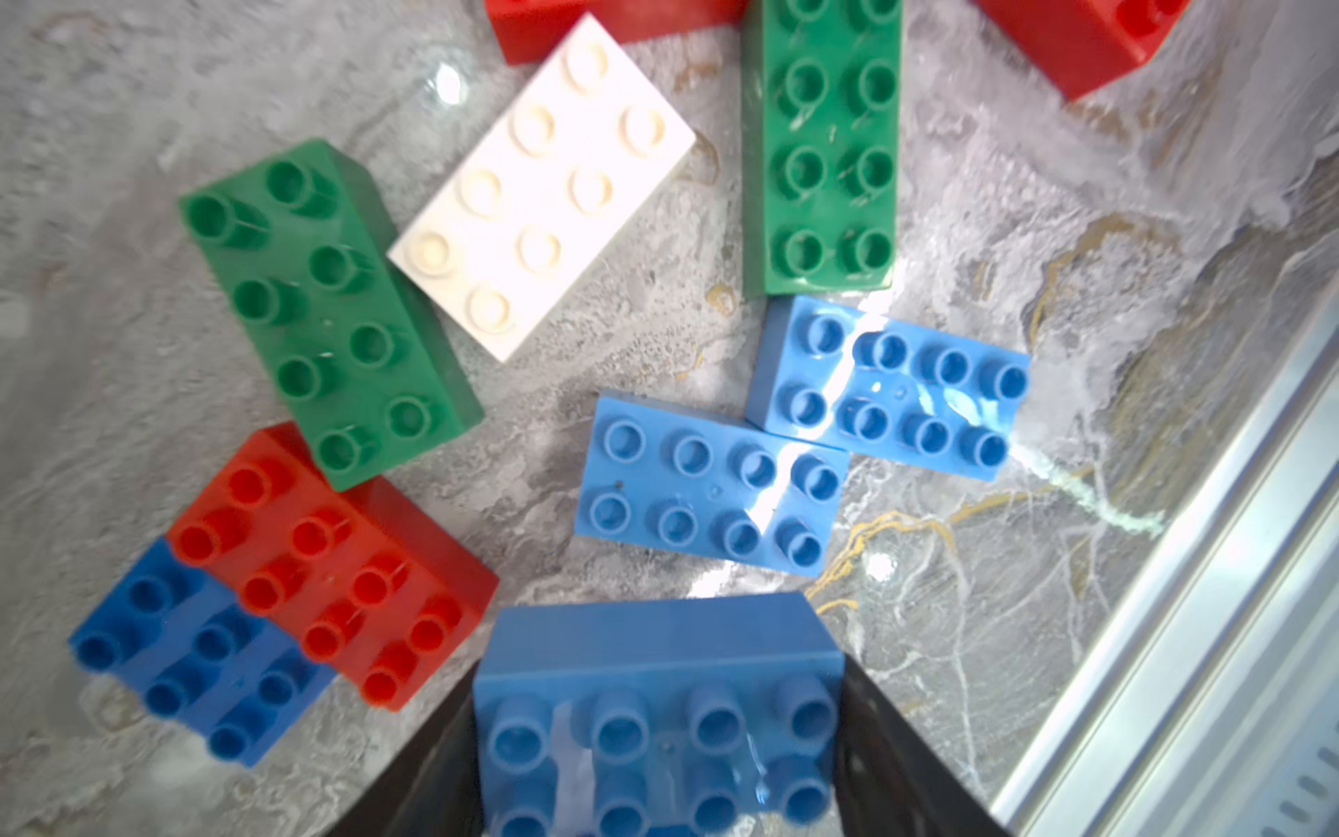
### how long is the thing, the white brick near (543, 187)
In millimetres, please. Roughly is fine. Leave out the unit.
63

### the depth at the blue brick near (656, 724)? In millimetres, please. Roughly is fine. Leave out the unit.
81

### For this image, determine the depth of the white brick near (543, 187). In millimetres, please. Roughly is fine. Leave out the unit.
100

